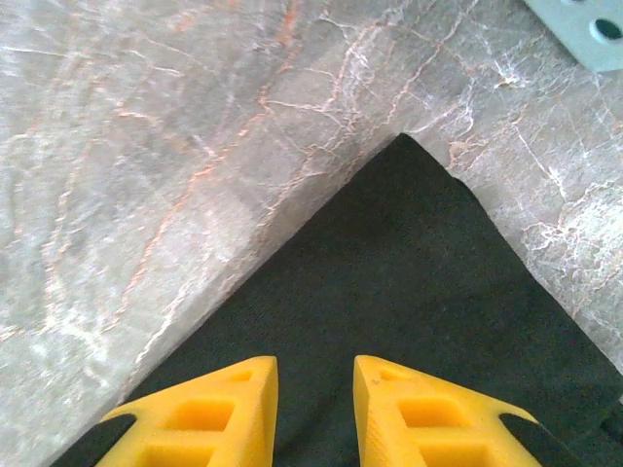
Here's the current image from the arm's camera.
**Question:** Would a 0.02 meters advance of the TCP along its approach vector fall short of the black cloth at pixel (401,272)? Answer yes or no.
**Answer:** yes

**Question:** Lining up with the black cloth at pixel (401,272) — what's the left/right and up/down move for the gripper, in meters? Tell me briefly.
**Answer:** Roughly 0.030 meters right and 0.001 meters up.

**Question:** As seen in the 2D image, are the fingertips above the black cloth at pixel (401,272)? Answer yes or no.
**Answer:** No.

